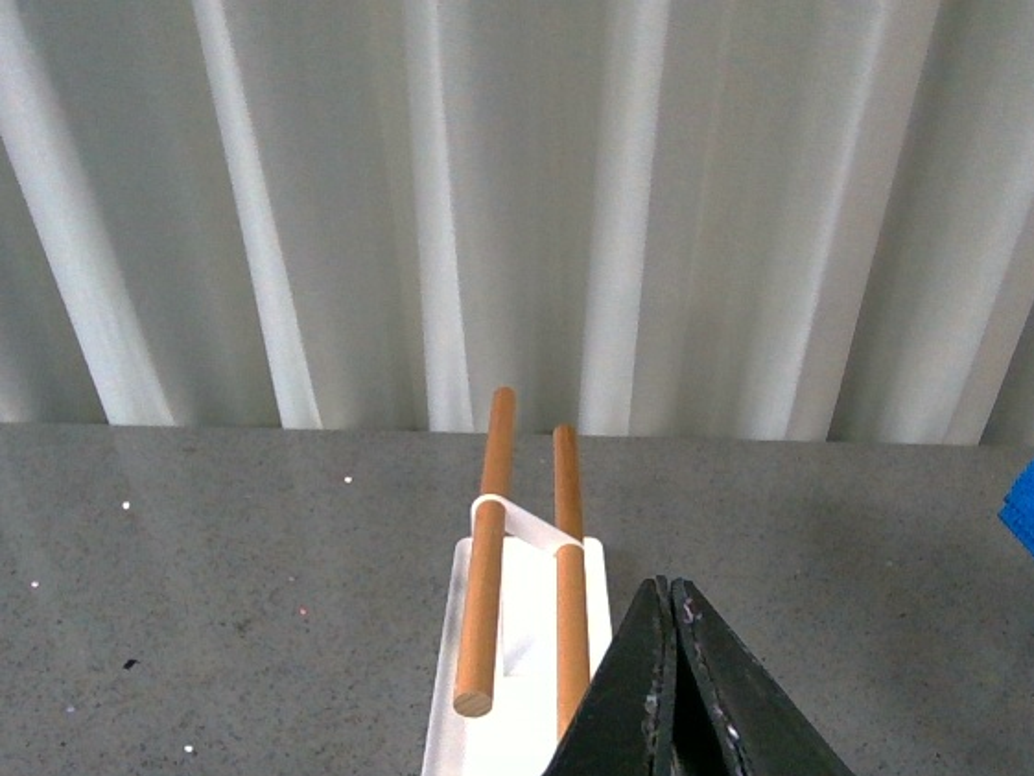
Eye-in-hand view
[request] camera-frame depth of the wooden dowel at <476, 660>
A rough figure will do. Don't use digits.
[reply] Twenty-eight centimetres
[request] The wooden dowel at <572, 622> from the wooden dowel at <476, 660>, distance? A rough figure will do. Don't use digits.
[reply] Six centimetres
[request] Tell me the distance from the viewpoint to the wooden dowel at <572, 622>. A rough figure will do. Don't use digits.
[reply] Thirty-three centimetres
